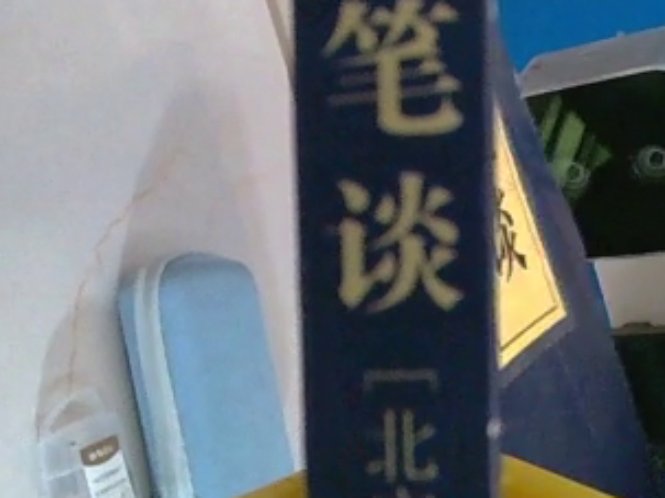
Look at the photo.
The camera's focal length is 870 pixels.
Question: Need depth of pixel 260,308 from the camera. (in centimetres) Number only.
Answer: 47.4

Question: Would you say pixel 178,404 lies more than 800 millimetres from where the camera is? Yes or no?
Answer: no

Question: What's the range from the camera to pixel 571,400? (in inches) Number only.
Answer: 5.9

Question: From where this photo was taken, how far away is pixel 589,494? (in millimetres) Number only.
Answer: 80

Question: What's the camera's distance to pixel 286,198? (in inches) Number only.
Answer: 24.8

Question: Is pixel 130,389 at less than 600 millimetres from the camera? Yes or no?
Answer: yes

